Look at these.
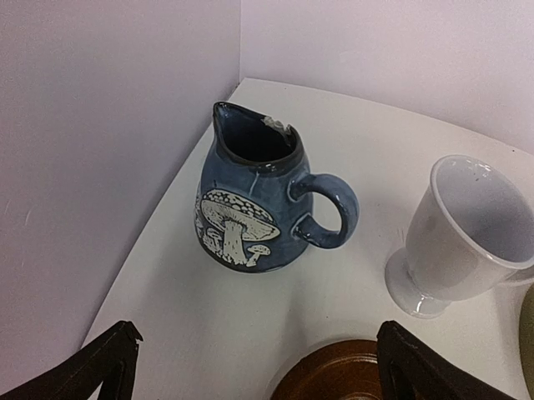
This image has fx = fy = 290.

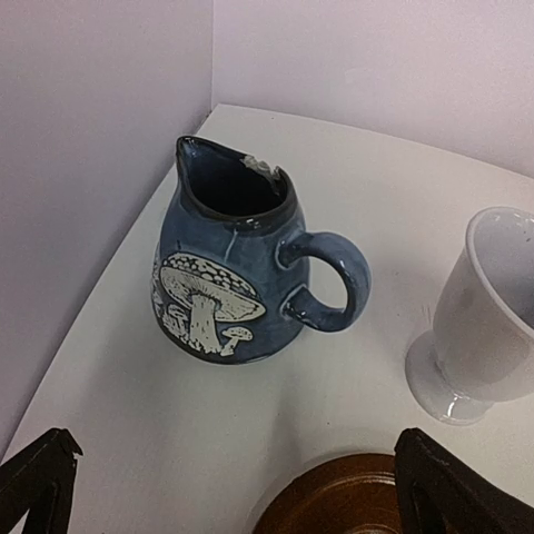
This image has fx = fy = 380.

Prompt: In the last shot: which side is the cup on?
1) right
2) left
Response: 1) right

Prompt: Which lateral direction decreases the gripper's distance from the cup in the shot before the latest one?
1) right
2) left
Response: 1) right

